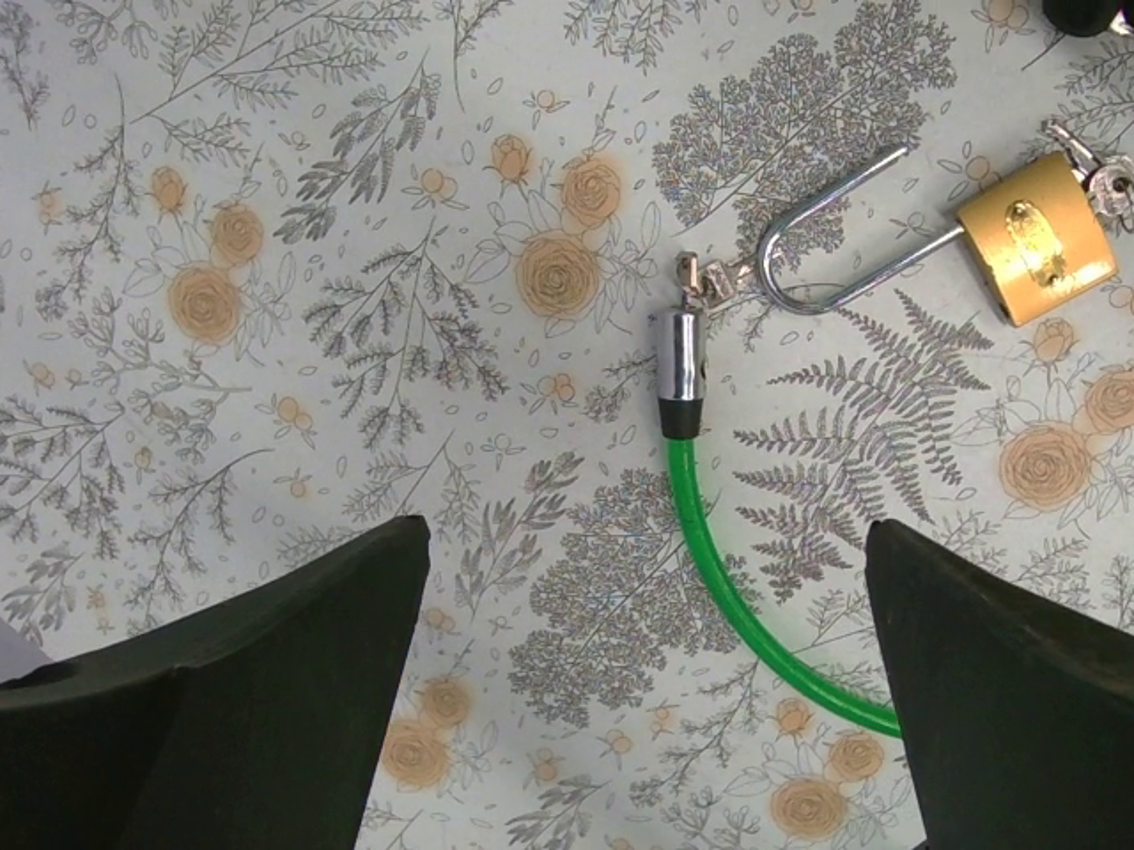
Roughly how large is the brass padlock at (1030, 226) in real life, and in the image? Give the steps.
True size ≈ 5.5 cm
Endpoints: (1006, 179), (1069, 298)
Apparent size = √((1069 − 1006)² + (298 − 179)²) = 135 px
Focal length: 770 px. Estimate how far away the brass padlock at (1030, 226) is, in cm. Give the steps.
Distance from the camera = focal length × true size ÷ apparent size = 770 × 5.5 ÷ 135 = 31.4 cm
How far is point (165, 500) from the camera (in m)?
0.41
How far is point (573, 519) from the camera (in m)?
0.38
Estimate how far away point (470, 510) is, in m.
0.39
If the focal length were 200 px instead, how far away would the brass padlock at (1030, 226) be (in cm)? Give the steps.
Distance from the camera = focal length × true size ÷ apparent size = 200 × 5.5 ÷ 135 = 8.1 cm
